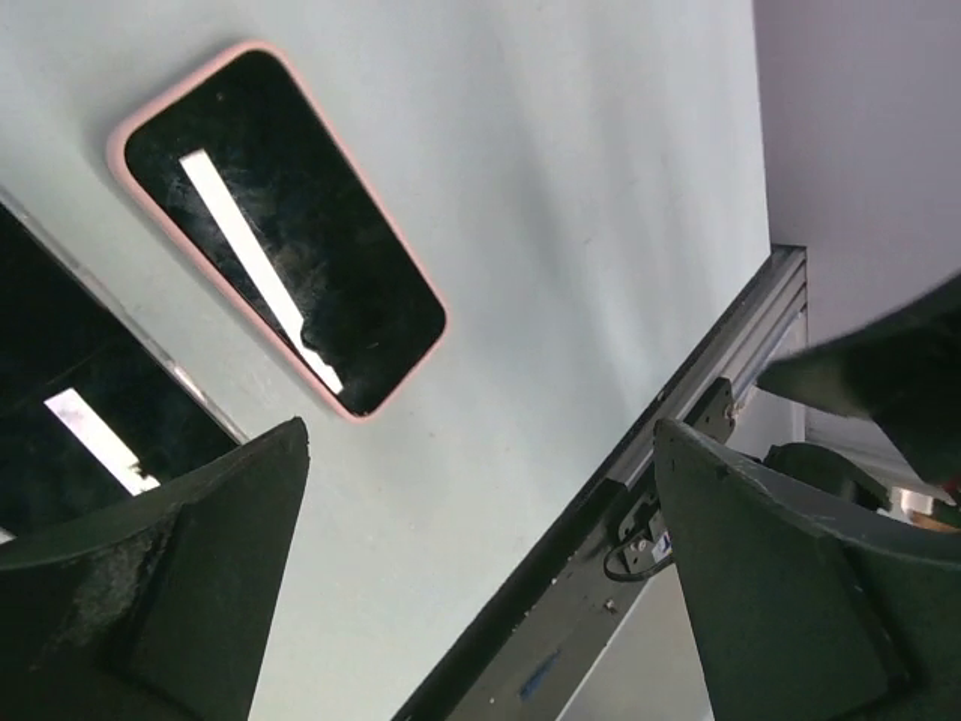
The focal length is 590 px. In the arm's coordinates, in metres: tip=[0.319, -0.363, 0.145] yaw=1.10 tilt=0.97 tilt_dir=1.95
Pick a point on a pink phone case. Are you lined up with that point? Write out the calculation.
Pink phone case: at (114, 149)
Spot straight below the gripper: (261, 360)
Error right in the picture: about -0.046 m
Error up in the picture: about 0.079 m
Picture right, in the arm's axes = (cos(yaw), sin(yaw)) = (cos(1.10), sin(1.10)) = (0.454, 0.891)
Picture up, in the arm's axes = (-sin(yaw), cos(yaw)) = (-0.891, 0.454)
Move = error right * picture right + error up * picture up = -0.046 * (0.454, 0.891) + 0.079 * (-0.891, 0.454) = (-0.091, -0.005) m
New position = tip + move = (0.319, -0.363) + (-0.091, -0.005) = (0.228, -0.368) m
Distance to move = sqrt((-0.091)^2 + (-0.005)^2) = 0.091 m
Lined up (within 0.02 m)? 0.091 >= 0.02, so no
